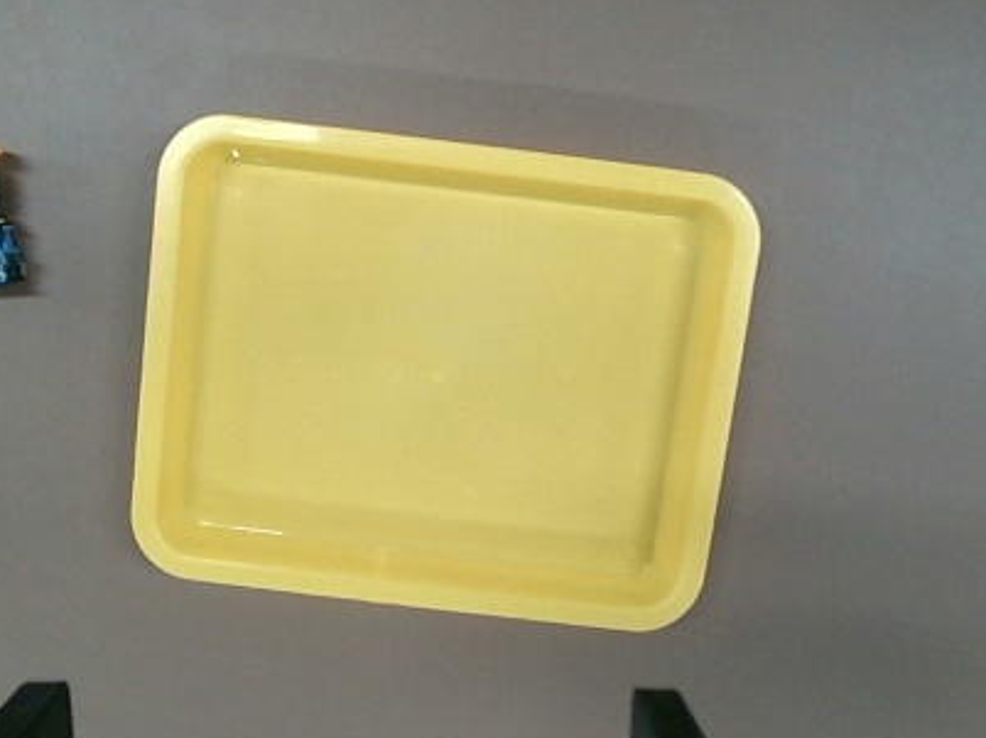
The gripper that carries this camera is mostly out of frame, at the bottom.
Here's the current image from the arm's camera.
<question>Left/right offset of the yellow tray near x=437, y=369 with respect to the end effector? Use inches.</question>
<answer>0.9 to the right</answer>
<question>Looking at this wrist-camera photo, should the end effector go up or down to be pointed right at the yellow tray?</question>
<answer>up</answer>
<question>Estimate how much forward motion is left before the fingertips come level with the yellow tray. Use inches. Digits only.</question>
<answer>15.8</answer>
